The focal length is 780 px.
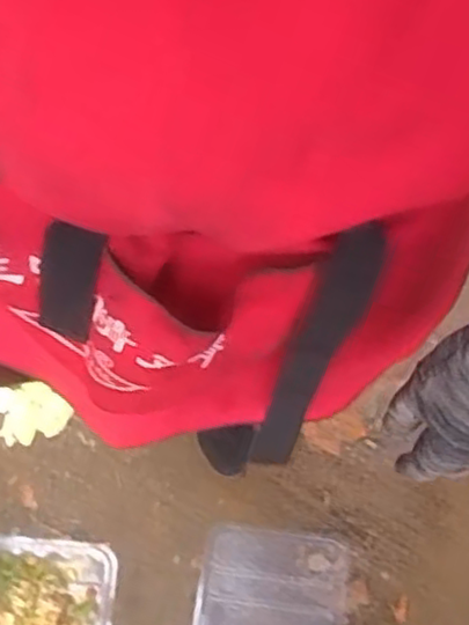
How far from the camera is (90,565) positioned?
1.217 m

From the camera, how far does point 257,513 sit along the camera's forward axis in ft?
4.207

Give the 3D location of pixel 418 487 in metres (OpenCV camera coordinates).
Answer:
(0.308, 0.294, 1.286)

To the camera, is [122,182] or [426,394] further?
[426,394]

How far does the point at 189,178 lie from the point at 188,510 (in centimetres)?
106.9

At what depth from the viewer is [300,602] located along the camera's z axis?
123.2 cm

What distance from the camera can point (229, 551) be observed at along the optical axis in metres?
1.255

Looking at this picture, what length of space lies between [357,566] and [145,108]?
113.9cm

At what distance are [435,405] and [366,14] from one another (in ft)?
0.944

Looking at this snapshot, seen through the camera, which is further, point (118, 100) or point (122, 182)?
point (122, 182)

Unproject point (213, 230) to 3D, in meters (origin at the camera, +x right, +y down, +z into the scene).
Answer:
(-0.009, -0.034, 0.332)

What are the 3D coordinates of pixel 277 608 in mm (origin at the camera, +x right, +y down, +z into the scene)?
(69, 475, 1225)

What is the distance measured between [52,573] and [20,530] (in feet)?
0.310

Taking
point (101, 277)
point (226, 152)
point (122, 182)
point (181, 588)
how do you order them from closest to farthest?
point (226, 152), point (122, 182), point (101, 277), point (181, 588)

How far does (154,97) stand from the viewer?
24.9 centimetres

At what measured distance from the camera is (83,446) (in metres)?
1.306

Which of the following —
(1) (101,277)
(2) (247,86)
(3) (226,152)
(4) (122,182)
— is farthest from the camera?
(1) (101,277)

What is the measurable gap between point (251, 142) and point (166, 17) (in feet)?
0.186

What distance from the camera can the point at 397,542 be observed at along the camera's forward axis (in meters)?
1.263

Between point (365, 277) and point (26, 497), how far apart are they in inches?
39.82

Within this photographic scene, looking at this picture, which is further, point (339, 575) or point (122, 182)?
point (339, 575)

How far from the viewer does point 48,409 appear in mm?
1335

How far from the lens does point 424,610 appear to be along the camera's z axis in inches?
48.19
